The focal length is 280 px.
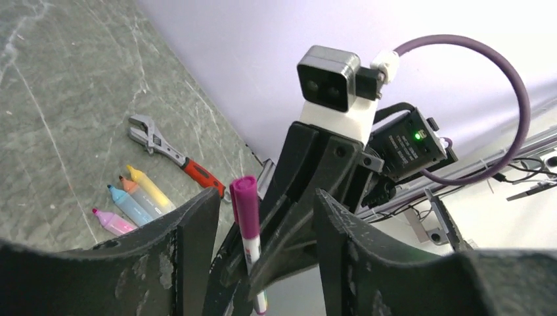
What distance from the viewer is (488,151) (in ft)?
2.556

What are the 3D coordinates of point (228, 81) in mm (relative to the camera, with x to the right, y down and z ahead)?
(-138, -217, 790)

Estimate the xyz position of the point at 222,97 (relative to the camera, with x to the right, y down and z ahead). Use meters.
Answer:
(-0.157, -0.179, 0.813)

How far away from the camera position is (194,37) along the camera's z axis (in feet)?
2.477

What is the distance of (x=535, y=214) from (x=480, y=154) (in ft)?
1.258

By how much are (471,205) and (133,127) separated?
102.1 centimetres

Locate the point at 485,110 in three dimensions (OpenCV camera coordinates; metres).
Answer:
(0.539, -0.128, 0.727)

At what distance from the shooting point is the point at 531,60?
0.648 metres

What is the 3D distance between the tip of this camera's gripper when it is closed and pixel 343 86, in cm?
9.9

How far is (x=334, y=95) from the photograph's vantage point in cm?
20.9

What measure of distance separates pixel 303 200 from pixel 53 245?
307 mm

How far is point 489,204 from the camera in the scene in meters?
0.927

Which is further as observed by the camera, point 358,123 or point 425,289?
point 358,123

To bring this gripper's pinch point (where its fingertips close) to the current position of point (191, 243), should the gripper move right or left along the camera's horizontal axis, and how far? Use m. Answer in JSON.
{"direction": "left", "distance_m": 0.025}

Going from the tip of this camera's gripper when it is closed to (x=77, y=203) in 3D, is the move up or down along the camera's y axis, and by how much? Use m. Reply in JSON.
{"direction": "down", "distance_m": 0.039}

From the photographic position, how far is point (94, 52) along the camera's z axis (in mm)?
507

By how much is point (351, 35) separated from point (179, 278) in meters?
0.710

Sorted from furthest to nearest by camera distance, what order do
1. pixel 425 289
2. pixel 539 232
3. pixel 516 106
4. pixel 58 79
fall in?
pixel 539 232, pixel 516 106, pixel 58 79, pixel 425 289

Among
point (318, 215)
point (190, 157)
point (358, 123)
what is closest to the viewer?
point (318, 215)

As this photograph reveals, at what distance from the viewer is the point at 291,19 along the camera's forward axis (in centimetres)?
68.9

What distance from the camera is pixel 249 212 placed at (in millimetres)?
146

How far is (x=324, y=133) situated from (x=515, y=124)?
794mm

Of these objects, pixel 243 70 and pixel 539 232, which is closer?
pixel 243 70

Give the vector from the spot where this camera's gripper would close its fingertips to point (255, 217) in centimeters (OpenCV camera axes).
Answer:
(-0.6, 1.3, 0.1)

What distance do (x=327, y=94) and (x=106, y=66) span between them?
0.480 meters

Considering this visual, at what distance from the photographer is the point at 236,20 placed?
715 mm
